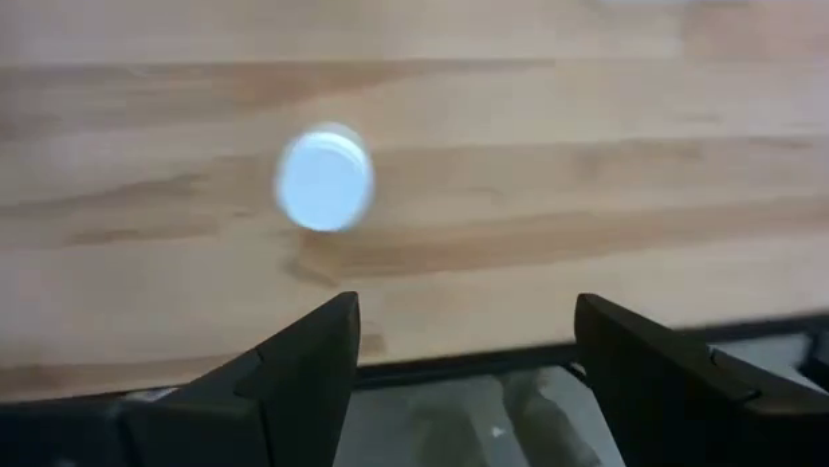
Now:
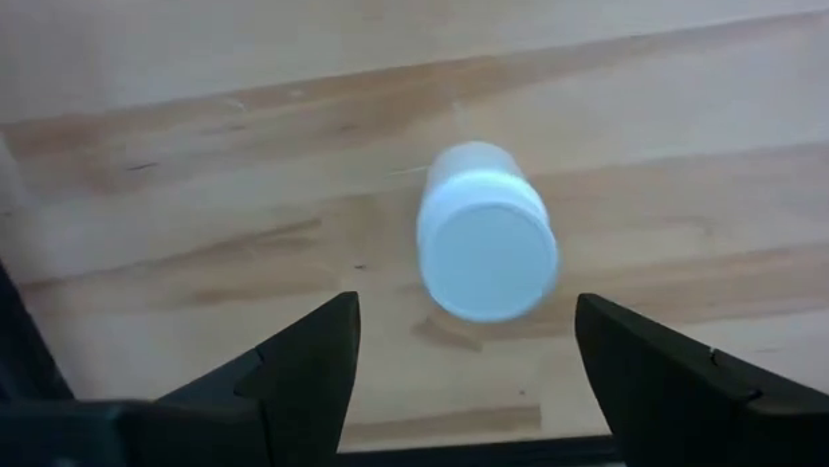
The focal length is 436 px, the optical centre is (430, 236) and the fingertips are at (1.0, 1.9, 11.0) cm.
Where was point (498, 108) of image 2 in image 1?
[349, 99]
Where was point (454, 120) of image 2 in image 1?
[317, 104]
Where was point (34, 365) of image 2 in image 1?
out of view
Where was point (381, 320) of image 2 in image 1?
[254, 259]
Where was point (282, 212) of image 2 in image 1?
[177, 165]
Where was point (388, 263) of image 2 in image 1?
[262, 212]
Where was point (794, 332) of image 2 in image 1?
[558, 276]
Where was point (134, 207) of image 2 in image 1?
[40, 152]
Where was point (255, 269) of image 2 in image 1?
[149, 212]
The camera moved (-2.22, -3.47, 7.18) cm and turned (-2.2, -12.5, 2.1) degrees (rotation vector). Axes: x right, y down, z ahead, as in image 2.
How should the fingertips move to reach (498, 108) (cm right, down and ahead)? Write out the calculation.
In image 1: (349, 99)
Lens distortion: small
With the camera's turn undone = (349, 99) rotated by (2.2, 12.5, -2.1) degrees = (439, 84)
Shift in x = 439 - 498 = -59 px
Pixels from centre = 439 - 430 = 9 px
Depth = (focal length * move right - pixels from centre * move ahead) / shift = (436 * (-2.22) - 9 * 7.18) / (-59) = (-967.92 - 64.62) / (-59) = -1032.54 / (-59) = 17.5 cm
Right of the camera = (x - centre x) * depth / focal length = (498 - 430) * 17.5 / 436 = 2.7 cm
Down from the camera = (y - centre y) * depth / focal length = (108 - 236) * 17.5 / 436 = -5.1 cm
From the fingertips = (right, down, depth) - fingertips = (2.7, -5.1, 17.5) - (1.0, 1.9, 11.0) = (1.7, -7.0, 6.5) cm
Between the fingers? no
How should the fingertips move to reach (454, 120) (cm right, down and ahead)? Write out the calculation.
In image 1: (317, 104)
Lens distortion: small
With the camera's turn undone = (317, 104) rotated by (2.2, 12.5, -2.1) degrees = (409, 93)
Shift in x = 409 - 454 = -45 px
Pixels from centre = 409 - 430 = -21 px
Depth = (focal length * move right - pixels from centre * move ahead) / shift = (436 * (-2.22) - (-21) * 7.18) / (-45) = (-967.92 - (-150.78)) / (-45) = -817.14 / (-45) = 18.2 cm
Right of the camera = (x - centre x) * depth / focal length = (454 - 430) * 18.2 / 436 = 1.0 cm
Down from the camera = (y - centre y) * depth / focal length = (120 - 236) * 18.2 / 436 = -4.8 cm
From the fingertips = (right, down, depth) - fingertips = (1.0, -4.8, 18.2) - (1.0, 1.9, 11.0) = (0.0, -6.7, 7.2) cm
Between the fingers? no
